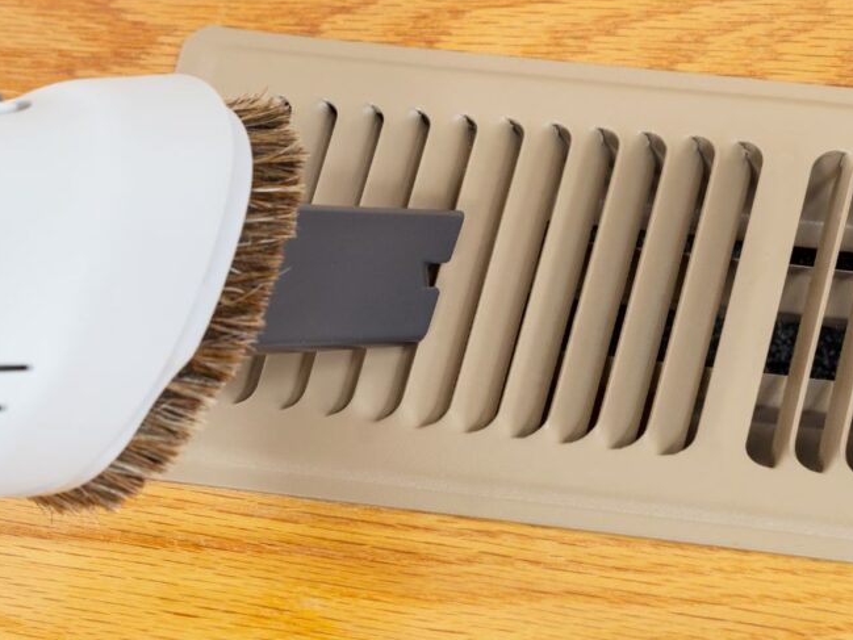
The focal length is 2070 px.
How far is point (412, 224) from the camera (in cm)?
42.3
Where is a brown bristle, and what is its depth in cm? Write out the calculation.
Location: (226, 314)
Edge pixels: (117, 503), (287, 104)
Size in the image = √((287 - 117)² + (503 - 104)²) = 434 px
Physical size ≈ 8.0 cm
Depth = focal length · physical size / size in the image = 2070 · 8.0 / 434 = 38.2 cm
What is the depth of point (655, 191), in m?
0.44
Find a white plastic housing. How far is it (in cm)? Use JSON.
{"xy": [67, 277], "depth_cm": 34.7}
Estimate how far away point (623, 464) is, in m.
0.42
